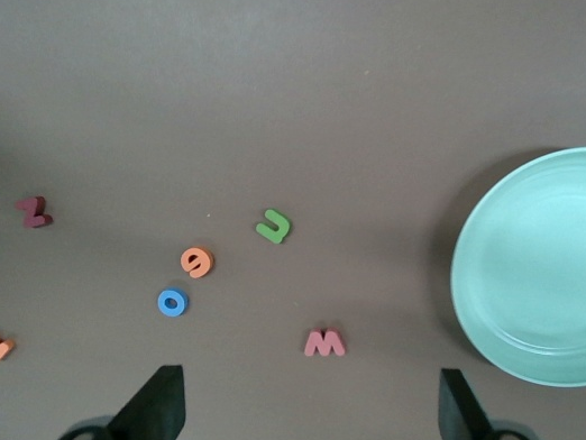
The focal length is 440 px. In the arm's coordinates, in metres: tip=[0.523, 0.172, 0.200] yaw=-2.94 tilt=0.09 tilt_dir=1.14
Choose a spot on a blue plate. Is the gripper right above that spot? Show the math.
Blue plate: pixel (577, 264)
Going straight down, the gripper lands at: (342, 243)
Offset right in the picture ≈ 0.196 m
Offset up in the picture ≈ -0.017 m
Picture right, in the arm's axes = (cos(yaw), sin(yaw)) = (cos(-2.94), sin(-2.94)) = (-0.980, -0.200)
Picture up, in the arm's axes = (-sin(yaw), cos(yaw)) = (0.200, -0.980)
Move = offset right * picture right + offset up * picture up = 0.196 * (-0.980, -0.200) + (-0.017) * (0.200, -0.980) = (-0.195, -0.023) m
New position = tip + move = (0.523, 0.172) + (-0.195, -0.023) = (0.328, 0.149) m
Distance to move = sqrt((-0.195)^2 + (-0.023)^2) = 0.196 m
Lined up (within 0.02 m)? 0.196 >= 0.02, so no
